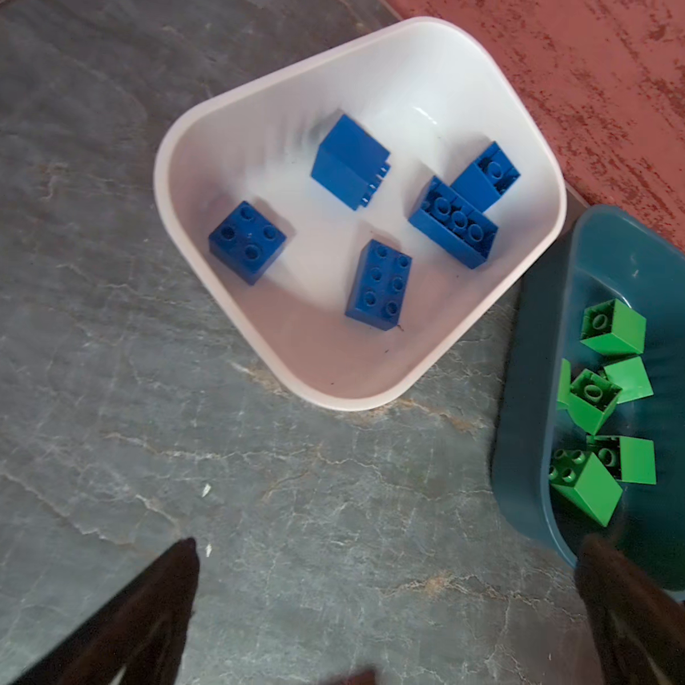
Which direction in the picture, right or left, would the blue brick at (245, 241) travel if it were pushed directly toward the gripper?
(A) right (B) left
(A)
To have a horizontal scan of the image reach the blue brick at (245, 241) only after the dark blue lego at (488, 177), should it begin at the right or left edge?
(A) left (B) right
(B)
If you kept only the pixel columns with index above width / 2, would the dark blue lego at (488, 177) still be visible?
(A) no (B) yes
(B)
